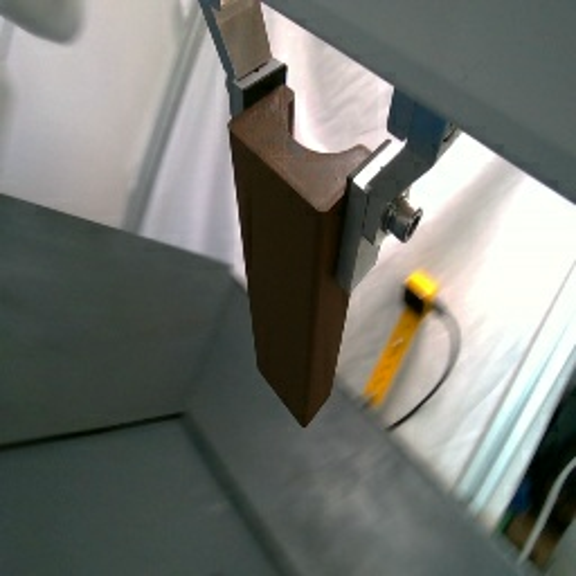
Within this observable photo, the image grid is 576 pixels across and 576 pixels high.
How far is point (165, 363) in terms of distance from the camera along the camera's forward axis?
1.763ft

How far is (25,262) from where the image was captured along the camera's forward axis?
1.308ft

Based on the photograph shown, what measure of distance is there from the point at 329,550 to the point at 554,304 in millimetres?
409

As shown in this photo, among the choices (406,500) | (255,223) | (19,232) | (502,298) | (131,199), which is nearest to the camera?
(255,223)

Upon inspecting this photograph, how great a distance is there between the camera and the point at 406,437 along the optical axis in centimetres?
59.8

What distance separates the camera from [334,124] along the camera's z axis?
73.6cm

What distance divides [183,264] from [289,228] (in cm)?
50.3

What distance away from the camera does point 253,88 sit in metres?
0.130

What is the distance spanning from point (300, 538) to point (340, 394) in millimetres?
171

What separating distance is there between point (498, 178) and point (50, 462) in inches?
27.11

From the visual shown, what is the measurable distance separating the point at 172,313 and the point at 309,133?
16.59 inches

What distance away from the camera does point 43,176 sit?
0.822 metres

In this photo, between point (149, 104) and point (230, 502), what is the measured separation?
2.651 feet

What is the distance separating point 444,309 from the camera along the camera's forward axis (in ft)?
1.915

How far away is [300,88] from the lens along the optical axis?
78.9cm

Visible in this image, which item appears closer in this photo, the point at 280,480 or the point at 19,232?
the point at 19,232

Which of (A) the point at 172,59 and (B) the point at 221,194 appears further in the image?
(A) the point at 172,59

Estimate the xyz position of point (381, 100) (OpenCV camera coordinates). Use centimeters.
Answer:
(19.6, -27.9, 68.5)

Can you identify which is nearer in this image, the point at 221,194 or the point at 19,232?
the point at 19,232

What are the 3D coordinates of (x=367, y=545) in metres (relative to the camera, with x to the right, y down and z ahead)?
(0.110, 0.243, 0.444)

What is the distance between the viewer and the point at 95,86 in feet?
2.749

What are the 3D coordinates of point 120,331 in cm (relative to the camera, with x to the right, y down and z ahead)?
(-22.1, 4.3, 48.2)

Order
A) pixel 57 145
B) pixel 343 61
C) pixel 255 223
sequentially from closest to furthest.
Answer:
pixel 255 223 < pixel 343 61 < pixel 57 145
